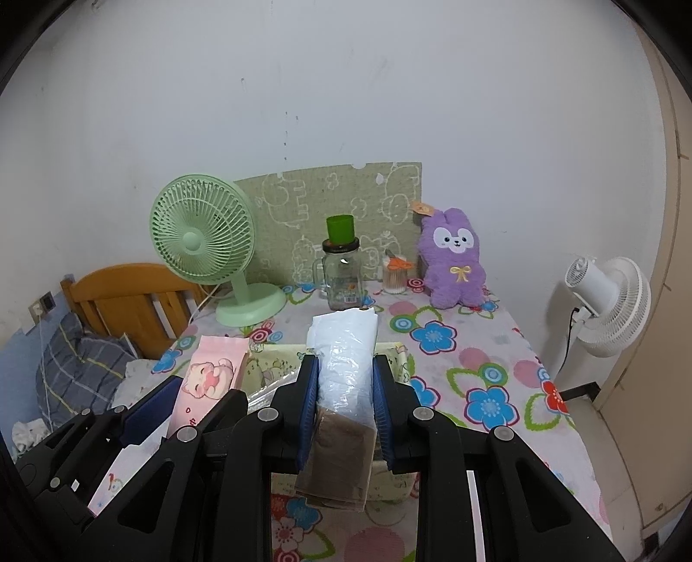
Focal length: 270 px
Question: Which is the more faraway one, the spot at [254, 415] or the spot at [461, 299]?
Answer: The spot at [461, 299].

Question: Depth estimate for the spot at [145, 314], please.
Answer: 74.1 cm.

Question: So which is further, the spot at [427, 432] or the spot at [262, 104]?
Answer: The spot at [262, 104].

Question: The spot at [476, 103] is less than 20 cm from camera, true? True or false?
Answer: False.

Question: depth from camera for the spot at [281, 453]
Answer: 6.5 cm.

